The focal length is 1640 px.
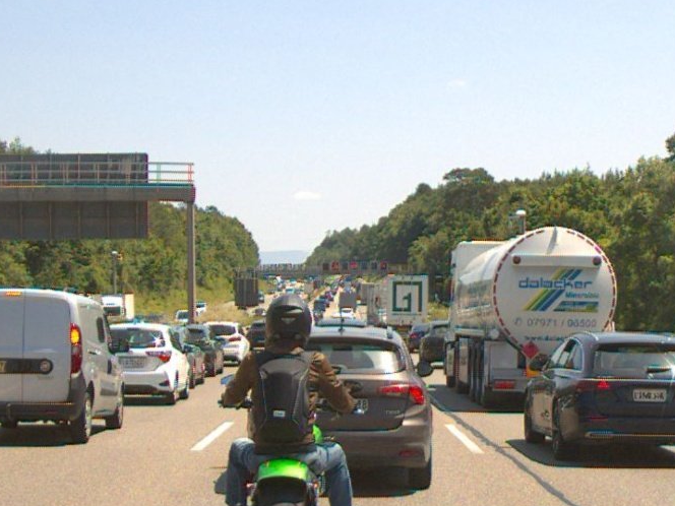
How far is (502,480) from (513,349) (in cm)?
1430

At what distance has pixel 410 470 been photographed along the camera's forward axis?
1544 centimetres

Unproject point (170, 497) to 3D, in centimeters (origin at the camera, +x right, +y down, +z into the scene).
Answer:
(-147, 205, 1443)

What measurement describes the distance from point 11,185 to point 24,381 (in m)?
60.8

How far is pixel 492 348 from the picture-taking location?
100ft

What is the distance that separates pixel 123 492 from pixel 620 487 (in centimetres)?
480

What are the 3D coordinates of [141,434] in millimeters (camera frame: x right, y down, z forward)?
(-2701, 2390, 22698)

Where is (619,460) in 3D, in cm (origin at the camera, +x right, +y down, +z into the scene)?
(329, 231, 1900)

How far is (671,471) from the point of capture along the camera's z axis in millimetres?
17693

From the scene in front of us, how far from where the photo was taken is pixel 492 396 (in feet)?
103

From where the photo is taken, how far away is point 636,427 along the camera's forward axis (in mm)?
18131

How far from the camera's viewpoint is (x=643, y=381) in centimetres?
1829

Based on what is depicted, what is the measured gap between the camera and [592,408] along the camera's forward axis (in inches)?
722

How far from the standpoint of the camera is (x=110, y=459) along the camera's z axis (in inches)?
724

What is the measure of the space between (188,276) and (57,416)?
5959cm

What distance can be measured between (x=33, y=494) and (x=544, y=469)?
5.85m

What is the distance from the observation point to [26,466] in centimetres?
1736
